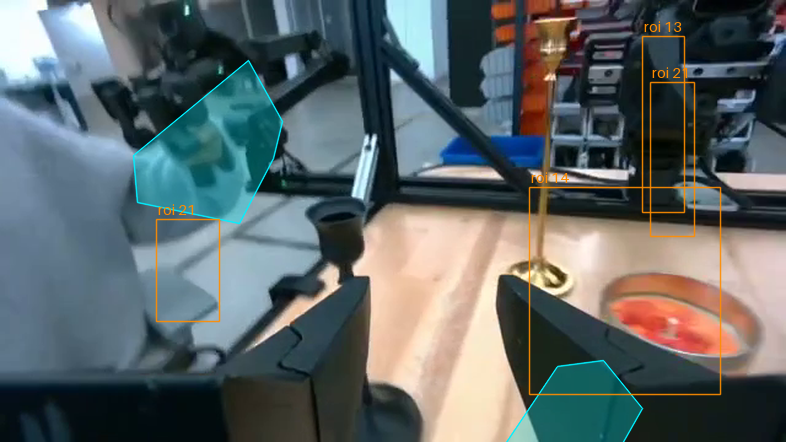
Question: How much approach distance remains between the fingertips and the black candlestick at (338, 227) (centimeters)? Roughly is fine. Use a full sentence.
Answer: The gripper's remaining advance to be level with the black candlestick at (338, 227) is 9 centimeters.

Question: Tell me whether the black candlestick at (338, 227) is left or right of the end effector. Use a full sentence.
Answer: Measured against the claw, the black candlestick at (338, 227) lies left.

